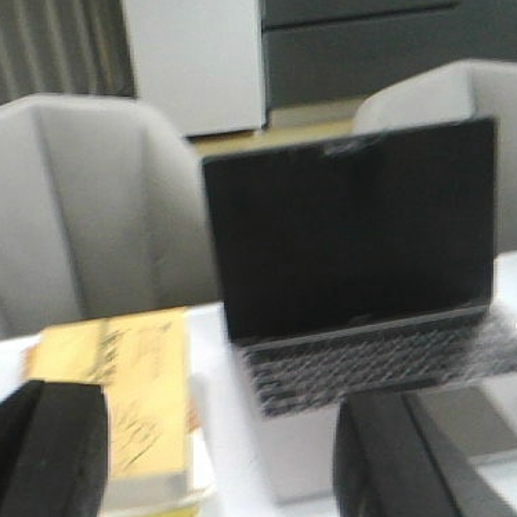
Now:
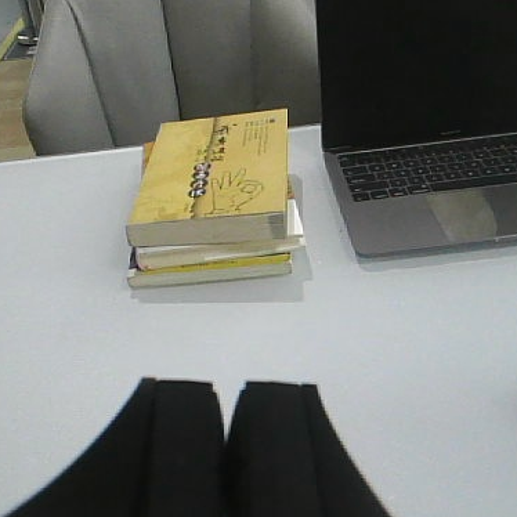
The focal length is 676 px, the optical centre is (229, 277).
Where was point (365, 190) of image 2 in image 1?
[277, 400]
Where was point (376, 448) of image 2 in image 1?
out of view
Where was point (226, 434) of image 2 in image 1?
on the gripper
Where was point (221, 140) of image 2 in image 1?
[111, 354]
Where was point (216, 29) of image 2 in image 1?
[109, 186]
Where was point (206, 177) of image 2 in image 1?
hidden
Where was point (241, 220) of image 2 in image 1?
[136, 481]
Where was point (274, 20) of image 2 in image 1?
[170, 177]
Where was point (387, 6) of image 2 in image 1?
[285, 200]
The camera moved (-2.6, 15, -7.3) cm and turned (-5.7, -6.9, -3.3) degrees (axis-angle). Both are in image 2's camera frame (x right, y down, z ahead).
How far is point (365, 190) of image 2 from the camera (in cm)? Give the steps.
In image 1: (277, 400)
Lens distortion: small
Corrected for the turn = (277, 400) rotated by (5.7, 6.9, 3.3) degrees = (353, 338)
Shift in y = 338 - 190 = 148 px
Pixels from centre = 338 - 277 = 61 px
Depth = (focal length * move down - pixels from centre * move ahead) / shift = (676 * 15 - 61 * (-7.3)) / 148 = (10140 - (-445.3)) / 148 = 10585.3 / 148 = 71.5 cm
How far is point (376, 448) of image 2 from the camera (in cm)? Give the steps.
In image 1: out of view, so can't triangulate
Depth ≈ 46.6 cm
